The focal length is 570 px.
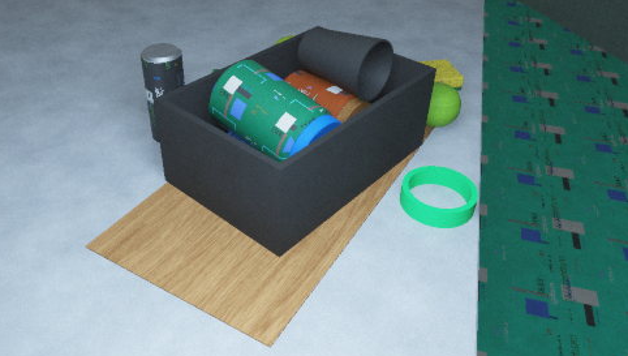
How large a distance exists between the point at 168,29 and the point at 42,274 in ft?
2.115

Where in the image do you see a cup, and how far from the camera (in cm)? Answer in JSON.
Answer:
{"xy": [347, 59], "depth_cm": 69.5}

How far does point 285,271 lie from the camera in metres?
0.609

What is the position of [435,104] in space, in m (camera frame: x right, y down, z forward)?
(0.173, -0.104, 0.808)

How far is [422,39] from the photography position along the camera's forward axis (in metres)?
1.105

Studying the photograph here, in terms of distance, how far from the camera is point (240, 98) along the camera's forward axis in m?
0.639

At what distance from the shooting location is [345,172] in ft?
2.173

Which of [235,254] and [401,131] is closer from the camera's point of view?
[235,254]

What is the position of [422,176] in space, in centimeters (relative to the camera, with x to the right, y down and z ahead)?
(13.9, -0.2, 73.3)

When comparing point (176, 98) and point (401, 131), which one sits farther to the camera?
point (401, 131)

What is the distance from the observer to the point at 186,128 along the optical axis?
0.629 meters

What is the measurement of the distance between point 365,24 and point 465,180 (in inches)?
21.71

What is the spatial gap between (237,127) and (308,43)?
0.549ft

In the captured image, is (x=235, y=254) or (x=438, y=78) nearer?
(x=235, y=254)

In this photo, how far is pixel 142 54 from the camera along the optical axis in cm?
71.5

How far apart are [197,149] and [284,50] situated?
228mm

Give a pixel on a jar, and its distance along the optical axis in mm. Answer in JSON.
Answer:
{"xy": [267, 111], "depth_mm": 624}

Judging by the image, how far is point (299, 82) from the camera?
762 mm

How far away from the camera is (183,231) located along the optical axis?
649 millimetres
